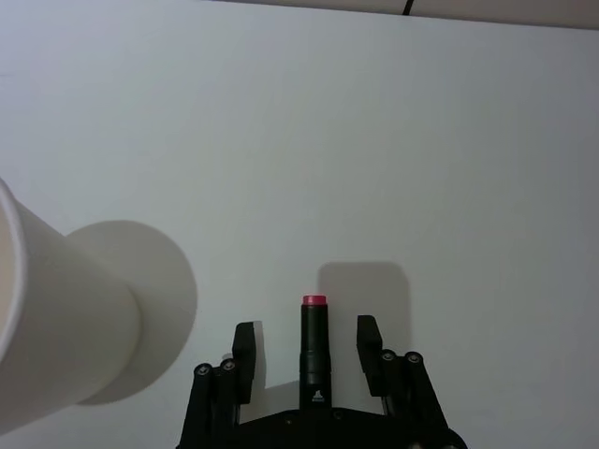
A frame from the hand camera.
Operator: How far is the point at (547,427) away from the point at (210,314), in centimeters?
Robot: 19.5 centimetres.
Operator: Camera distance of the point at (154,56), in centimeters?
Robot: 25.2 centimetres.
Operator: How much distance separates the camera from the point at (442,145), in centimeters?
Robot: 24.5 centimetres.
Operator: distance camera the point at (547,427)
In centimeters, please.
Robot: 20.1 centimetres.
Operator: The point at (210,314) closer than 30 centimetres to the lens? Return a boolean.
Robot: True
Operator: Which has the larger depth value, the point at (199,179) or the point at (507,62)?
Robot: The point at (507,62).
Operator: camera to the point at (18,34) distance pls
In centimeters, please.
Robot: 25.1 centimetres.
